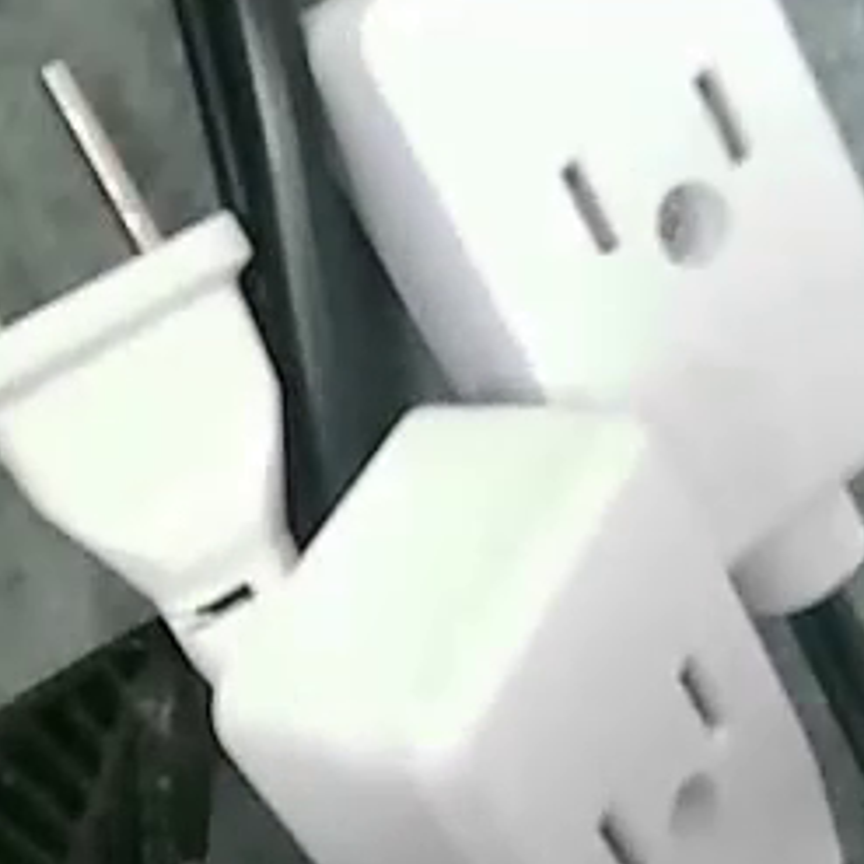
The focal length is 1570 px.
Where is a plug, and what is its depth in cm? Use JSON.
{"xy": [617, 211], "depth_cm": 10.5}
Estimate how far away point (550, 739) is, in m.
0.092
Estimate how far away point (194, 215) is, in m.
0.120
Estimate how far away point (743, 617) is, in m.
0.104
